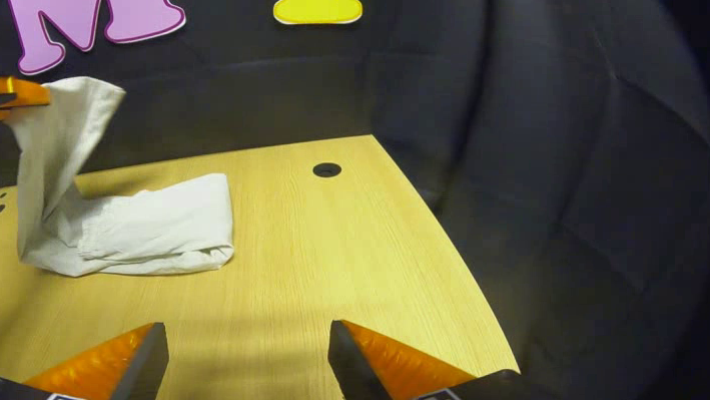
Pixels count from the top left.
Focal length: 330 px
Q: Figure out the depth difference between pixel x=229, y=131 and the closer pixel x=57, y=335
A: 39.8 cm
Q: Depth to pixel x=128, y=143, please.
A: 58.5 cm
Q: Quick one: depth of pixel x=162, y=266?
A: 38.7 cm
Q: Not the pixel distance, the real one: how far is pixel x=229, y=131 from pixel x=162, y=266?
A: 39.2 cm
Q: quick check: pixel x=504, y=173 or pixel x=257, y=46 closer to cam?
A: pixel x=257, y=46
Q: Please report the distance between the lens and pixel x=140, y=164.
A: 64.0 cm
